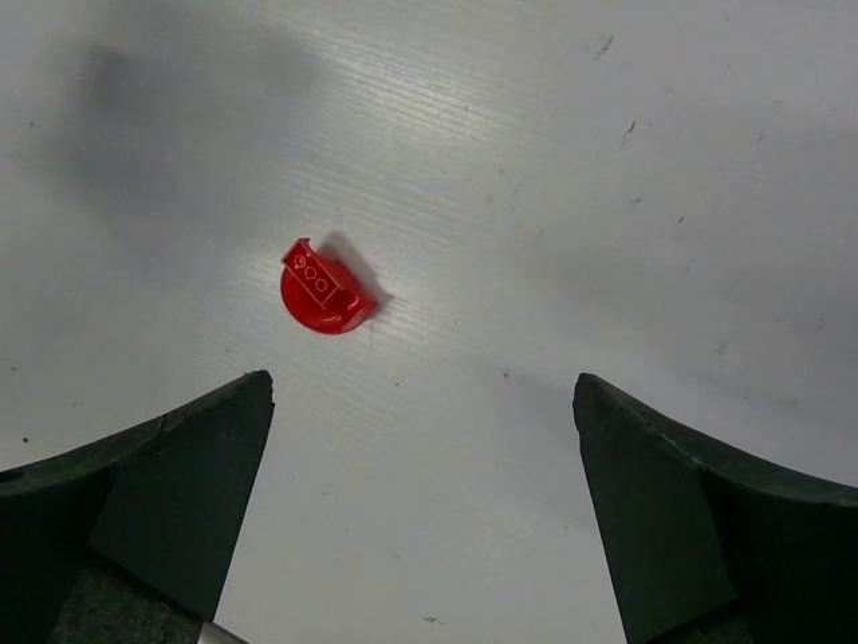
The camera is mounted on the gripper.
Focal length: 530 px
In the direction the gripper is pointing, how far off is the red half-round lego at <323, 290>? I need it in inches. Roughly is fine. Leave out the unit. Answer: 4
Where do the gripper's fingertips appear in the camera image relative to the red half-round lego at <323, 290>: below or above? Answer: below
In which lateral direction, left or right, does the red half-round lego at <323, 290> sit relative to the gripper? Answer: left
